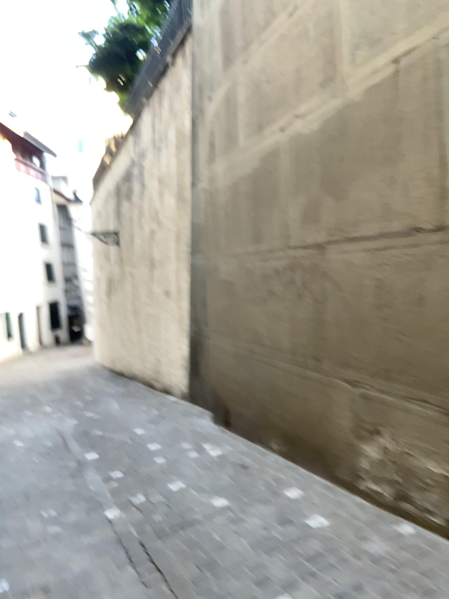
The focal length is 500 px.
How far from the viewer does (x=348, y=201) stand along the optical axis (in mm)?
3240

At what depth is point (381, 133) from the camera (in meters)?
2.87

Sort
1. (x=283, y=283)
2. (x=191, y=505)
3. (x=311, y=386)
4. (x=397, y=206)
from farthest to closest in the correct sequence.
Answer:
1. (x=283, y=283)
2. (x=311, y=386)
3. (x=191, y=505)
4. (x=397, y=206)

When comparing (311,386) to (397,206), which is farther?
(311,386)

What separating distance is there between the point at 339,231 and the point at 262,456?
2206 millimetres

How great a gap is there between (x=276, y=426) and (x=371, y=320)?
1.85 meters

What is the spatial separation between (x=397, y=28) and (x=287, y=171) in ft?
4.77

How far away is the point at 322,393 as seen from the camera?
12.3 feet

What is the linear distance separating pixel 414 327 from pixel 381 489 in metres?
1.10

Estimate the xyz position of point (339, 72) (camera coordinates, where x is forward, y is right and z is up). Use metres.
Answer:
(3.24, 0.75, 1.42)

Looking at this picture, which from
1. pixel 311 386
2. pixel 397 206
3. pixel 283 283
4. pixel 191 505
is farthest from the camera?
pixel 283 283

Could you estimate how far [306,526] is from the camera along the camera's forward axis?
9.55ft

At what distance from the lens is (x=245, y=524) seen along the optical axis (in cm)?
306

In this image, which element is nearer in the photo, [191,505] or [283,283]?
[191,505]

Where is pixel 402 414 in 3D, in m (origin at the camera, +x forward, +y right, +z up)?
(2.89, 1.03, -0.70)

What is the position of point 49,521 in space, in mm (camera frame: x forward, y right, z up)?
(3516, -1225, -1607)

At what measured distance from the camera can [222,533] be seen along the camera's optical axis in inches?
118

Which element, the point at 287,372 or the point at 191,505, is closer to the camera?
the point at 191,505

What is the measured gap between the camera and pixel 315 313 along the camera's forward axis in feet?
12.3

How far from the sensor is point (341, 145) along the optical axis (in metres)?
3.26

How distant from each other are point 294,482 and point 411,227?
6.75 ft

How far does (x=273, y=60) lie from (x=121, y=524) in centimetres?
372

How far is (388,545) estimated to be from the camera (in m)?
2.58
